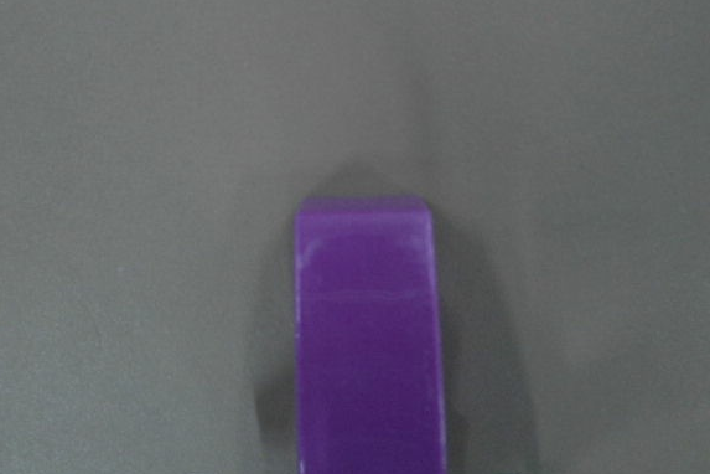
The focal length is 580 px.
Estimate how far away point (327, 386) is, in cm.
12.2
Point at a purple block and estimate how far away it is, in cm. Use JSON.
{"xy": [369, 371], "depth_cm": 12.2}
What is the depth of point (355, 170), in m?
0.147
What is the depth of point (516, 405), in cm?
15.3
